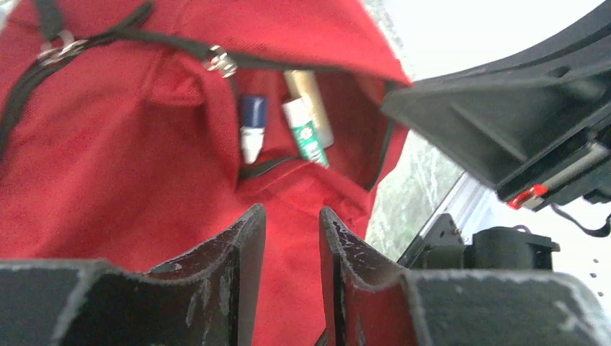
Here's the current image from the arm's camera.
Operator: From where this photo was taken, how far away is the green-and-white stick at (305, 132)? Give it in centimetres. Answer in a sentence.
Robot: The green-and-white stick at (305, 132) lies at roughly 25.7cm from the camera.
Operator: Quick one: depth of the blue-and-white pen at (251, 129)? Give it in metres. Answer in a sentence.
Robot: The camera is separated from the blue-and-white pen at (251, 129) by 0.236m.
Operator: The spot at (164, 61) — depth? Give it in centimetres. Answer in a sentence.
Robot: The distance from the camera to the spot at (164, 61) is 16.1cm.
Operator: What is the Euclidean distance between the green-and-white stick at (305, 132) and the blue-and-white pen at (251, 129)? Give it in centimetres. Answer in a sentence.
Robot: The direct distance between the green-and-white stick at (305, 132) and the blue-and-white pen at (251, 129) works out to 4.7cm.
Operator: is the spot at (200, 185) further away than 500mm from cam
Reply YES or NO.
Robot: NO
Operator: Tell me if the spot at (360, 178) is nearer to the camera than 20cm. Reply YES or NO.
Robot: NO
